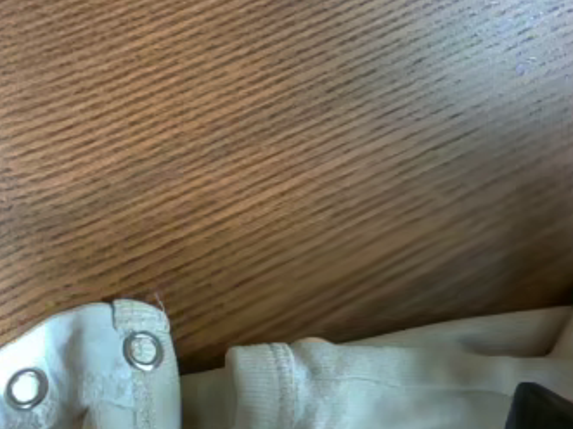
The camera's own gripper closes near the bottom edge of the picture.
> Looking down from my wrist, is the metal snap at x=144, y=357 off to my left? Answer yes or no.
Yes
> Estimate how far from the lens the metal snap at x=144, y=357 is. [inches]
The distance from the camera to the metal snap at x=144, y=357 is 5 in.
